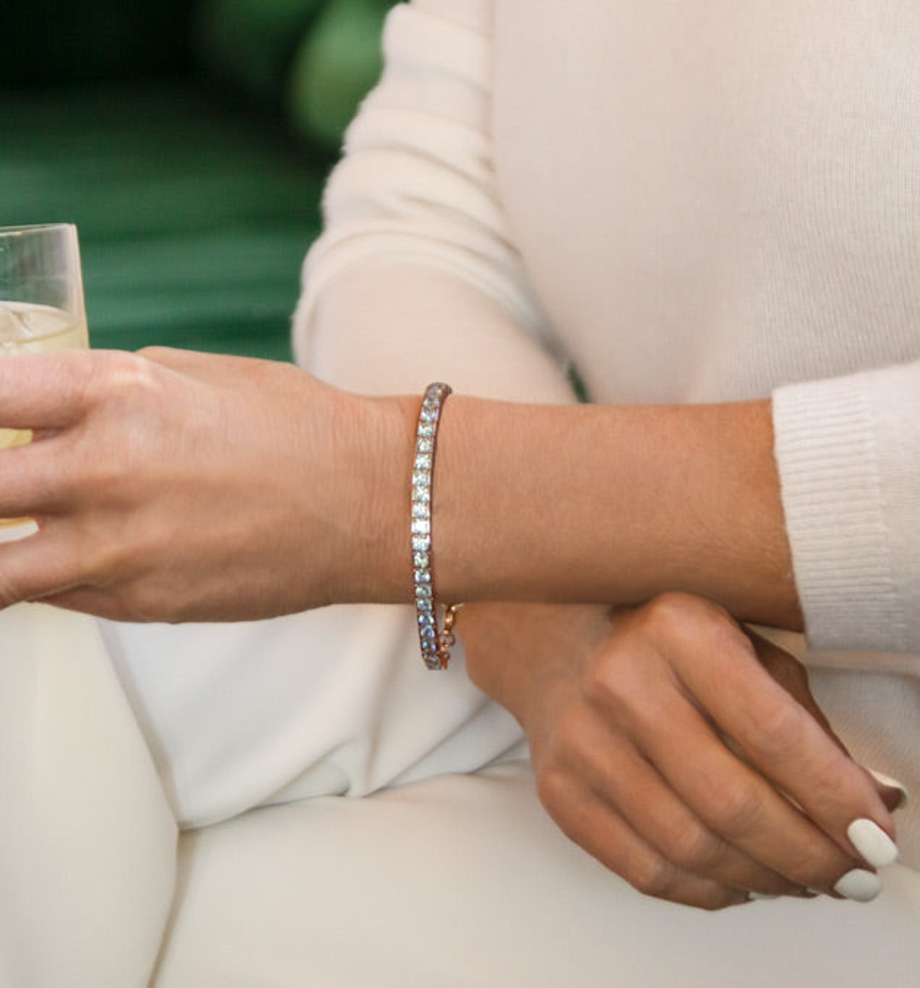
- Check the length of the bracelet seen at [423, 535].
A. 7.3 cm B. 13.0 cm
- A
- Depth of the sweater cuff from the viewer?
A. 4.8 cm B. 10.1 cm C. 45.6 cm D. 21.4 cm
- C
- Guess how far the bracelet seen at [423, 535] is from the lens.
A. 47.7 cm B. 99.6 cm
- A
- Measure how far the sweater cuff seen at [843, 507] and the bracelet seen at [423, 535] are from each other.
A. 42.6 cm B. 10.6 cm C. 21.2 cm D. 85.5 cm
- B
